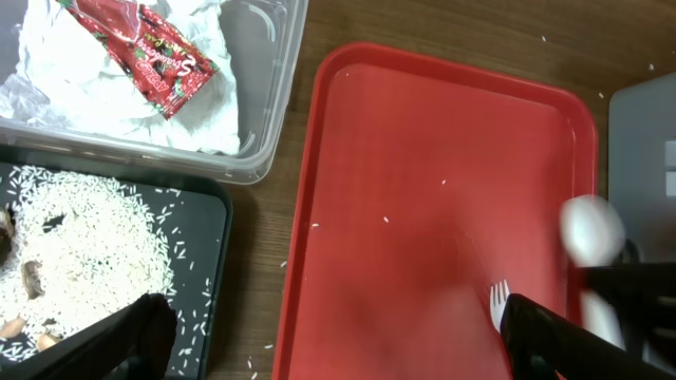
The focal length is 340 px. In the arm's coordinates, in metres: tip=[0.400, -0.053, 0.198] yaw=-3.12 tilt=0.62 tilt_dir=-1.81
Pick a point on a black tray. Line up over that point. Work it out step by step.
Black tray: pixel (201, 216)
Going straight down, the gripper lands at: (294, 263)
Gap right in the image ~ -0.078 m
Gap up in the image ~ 0.038 m
Image right, in the arm's axes = (cos(yaw), sin(yaw)) = (cos(-3.12), sin(-3.12)) = (-1.000, -0.022)
Image up, in the arm's axes = (-sin(yaw), cos(yaw)) = (0.022, -1.000)
Move = gap right * image right + gap up * image up = -0.078 * (-1.000, -0.022) + 0.038 * (0.022, -1.000) = (0.079, -0.036) m
Goal = tip + move = (0.400, -0.053) + (0.079, -0.036) = (0.479, -0.089) m
Distance to move = sqrt(0.079**2 + (-0.036)**2) = 0.087 m
Lined up to begin with (within 0.02 m)? 0.087 >= 0.02, so no
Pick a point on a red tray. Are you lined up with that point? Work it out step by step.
Red tray: pixel (451, 146)
Going straight down, the gripper lands at: (294, 263)
Gap right in the image ~ 0.150 m
Gap up in the image ~ 0.114 m
Image right, in the arm's axes = (cos(yaw), sin(yaw)) = (cos(-3.12), sin(-3.12)) = (-1.000, -0.022)
Image up, in the arm's axes = (-sin(yaw), cos(yaw)) = (0.022, -1.000)
Move = gap right * image right + gap up * image up = 0.150 * (-1.000, -0.022) + 0.114 * (0.022, -1.000) = (-0.147, -0.117) m
Goal = tip + move = (0.400, -0.053) + (-0.147, -0.117) = (0.253, -0.170) m
Distance to move = sqrt((-0.147)**2 + (-0.117)**2) = 0.188 m
Lined up (within 0.02 m)? 0.188 >= 0.02, so no
